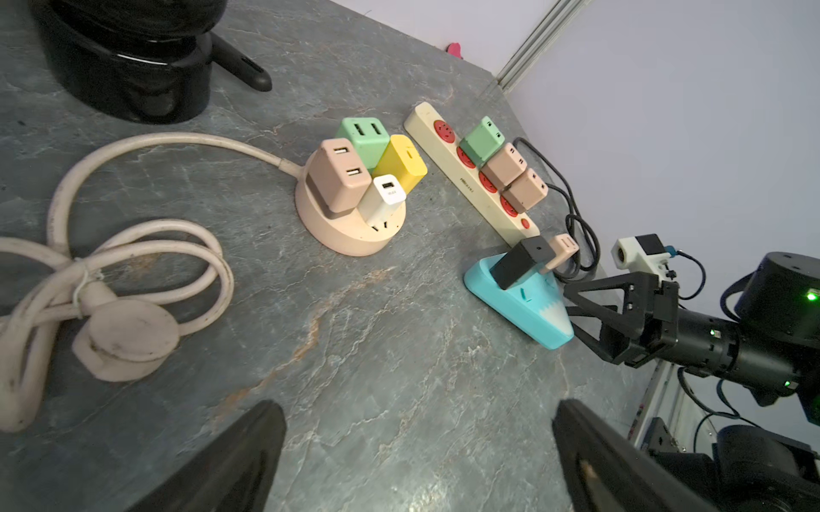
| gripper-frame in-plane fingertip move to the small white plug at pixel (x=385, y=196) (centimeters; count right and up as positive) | -2.2, 2.1 |
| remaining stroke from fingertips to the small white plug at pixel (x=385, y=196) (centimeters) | 16.4 |
